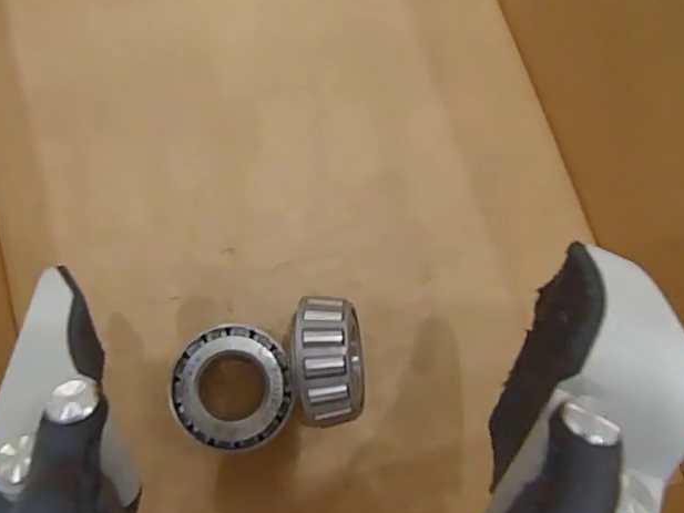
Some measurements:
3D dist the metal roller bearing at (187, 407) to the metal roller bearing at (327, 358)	5 centimeters
